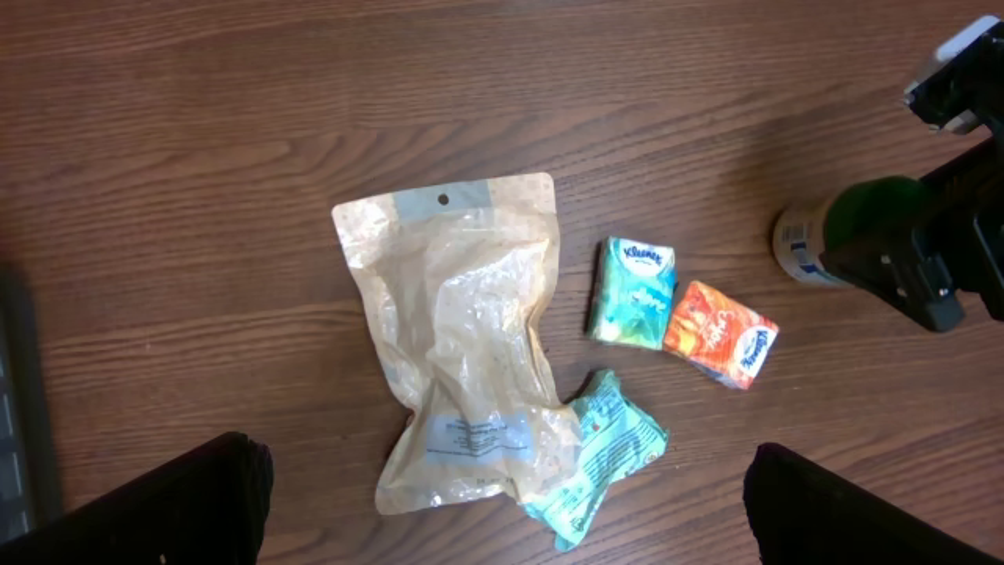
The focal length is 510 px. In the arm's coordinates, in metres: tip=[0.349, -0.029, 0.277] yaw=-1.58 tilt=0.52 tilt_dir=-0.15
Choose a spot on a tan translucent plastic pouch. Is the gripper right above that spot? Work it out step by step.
Tan translucent plastic pouch: pixel (463, 338)
Going straight down, the gripper lands at: (472, 358)
Gap right in the picture ≈ -0.006 m
Gap up in the picture ≈ 0.013 m
Picture right, in the arm's axes = (cos(yaw), sin(yaw)) = (cos(-1.58), sin(-1.58)) = (-0.009, -1.000)
Picture up, in the arm's axes = (-sin(yaw), cos(yaw)) = (1.000, -0.009)
Move = gap right × picture right + gap up × picture up = -0.006 × (-0.009, -1.000) + 0.013 × (1.000, -0.009) = (0.013, 0.006) m
Target = tip + move = (0.349, -0.029) + (0.013, 0.006) = (0.362, -0.023) m
Length of the move = √(0.013² + 0.006²) = 0.014 m
Lined up (within 0.02 m)? 0.014 < 0.02, so yes
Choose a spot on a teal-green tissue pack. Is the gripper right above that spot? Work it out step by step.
Teal-green tissue pack: pixel (632, 291)
Going straight down, the gripper lands at: (472, 358)
Gap right in the picture ≈ 0.113 m
Gap up in the picture ≈ 0.045 m
Picture right, in the arm's axes = (cos(yaw), sin(yaw)) = (cos(-1.58), sin(-1.58)) = (-0.009, -1.000)
Picture up, in the arm's axes = (-sin(yaw), cos(yaw)) = (1.000, -0.009)
Move = gap right × picture right + gap up × picture up = 0.113 × (-0.009, -1.000) + 0.045 × (1.000, -0.009) = (0.044, -0.113) m
Target = tip + move = (0.349, -0.029) + (0.044, -0.113) = (0.393, -0.142) m
Length of the move = √(0.044² + (-0.113)²) = 0.121 m
Lined up (within 0.02 m)? 0.121 ≥ 0.02, so no
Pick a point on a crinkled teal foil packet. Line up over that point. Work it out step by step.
Crinkled teal foil packet: pixel (604, 455)
Going straight down, the gripper lands at: (472, 358)
Gap right in the picture ≈ 0.093 m
Gap up in the picture ≈ -0.069 m
Picture right, in the arm's axes = (cos(yaw), sin(yaw)) = (cos(-1.58), sin(-1.58)) = (-0.009, -1.000)
Picture up, in the arm's axes = (-sin(yaw), cos(yaw)) = (1.000, -0.009)
Move = gap right × picture right + gap up × picture up = 0.093 × (-0.009, -1.000) + (-0.069) × (1.000, -0.009) = (-0.070, -0.092) m
Target = tip + move = (0.349, -0.029) + (-0.070, -0.092) = (0.279, -0.121) m
Length of the move = √((-0.070)² + (-0.092)²) = 0.116 m
Lined up already (within 0.02 m)? 0.116 ≥ 0.02, so no
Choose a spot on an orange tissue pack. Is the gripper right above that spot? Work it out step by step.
Orange tissue pack: pixel (722, 333)
Going straight down, the gripper lands at: (472, 358)
Gap right in the picture ≈ 0.180 m
Gap up in the picture ≈ 0.016 m
Picture right, in the arm's axes = (cos(yaw), sin(yaw)) = (cos(-1.58), sin(-1.58)) = (-0.009, -1.000)
Picture up, in the arm's axes = (-sin(yaw), cos(yaw)) = (1.000, -0.009)
Move = gap right × picture right + gap up × picture up = 0.180 × (-0.009, -1.000) + 0.016 × (1.000, -0.009) = (0.014, -0.180) m
Target = tip + move = (0.349, -0.029) + (0.014, -0.180) = (0.363, -0.209) m
Length of the move = √(0.014² + (-0.180)²) = 0.181 m
Lined up (within 0.02 m)? 0.181 ≥ 0.02, so no
